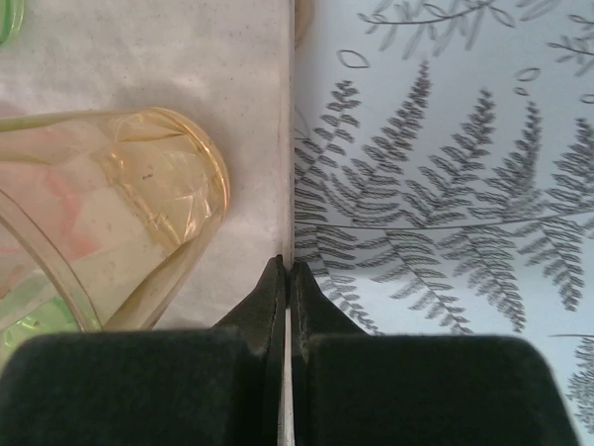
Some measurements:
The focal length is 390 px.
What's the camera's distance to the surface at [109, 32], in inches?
I'd say 5.1 inches.
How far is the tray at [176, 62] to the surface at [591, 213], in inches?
approx 5.3 inches
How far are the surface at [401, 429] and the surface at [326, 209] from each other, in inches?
Around 4.3 inches.
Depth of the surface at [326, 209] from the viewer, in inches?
Approximately 5.4 inches.
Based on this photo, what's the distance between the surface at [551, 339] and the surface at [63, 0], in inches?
~8.0 inches
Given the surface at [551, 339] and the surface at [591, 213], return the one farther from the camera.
It's the surface at [551, 339].
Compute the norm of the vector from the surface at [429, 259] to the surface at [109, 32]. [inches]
Close to 5.3 inches.
